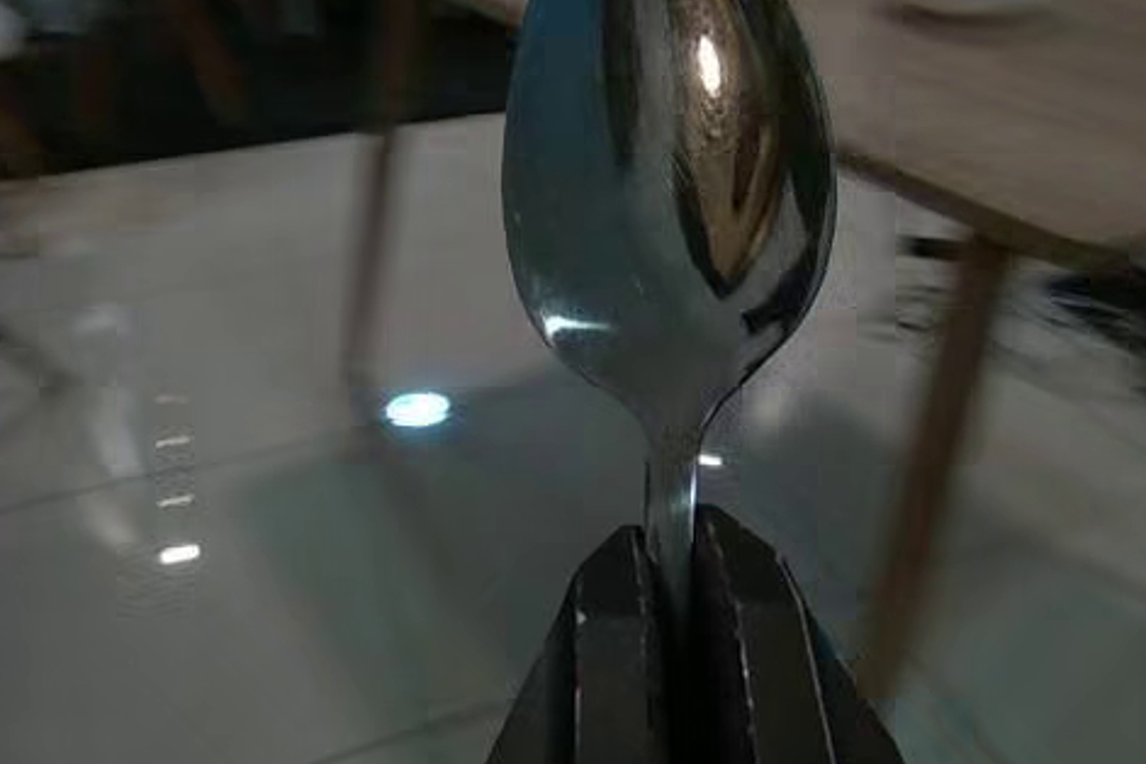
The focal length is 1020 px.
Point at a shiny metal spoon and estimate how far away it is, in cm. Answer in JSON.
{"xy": [667, 147], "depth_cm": 10.8}
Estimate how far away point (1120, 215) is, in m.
0.495
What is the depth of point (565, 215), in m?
0.116
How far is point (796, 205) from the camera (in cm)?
11.2
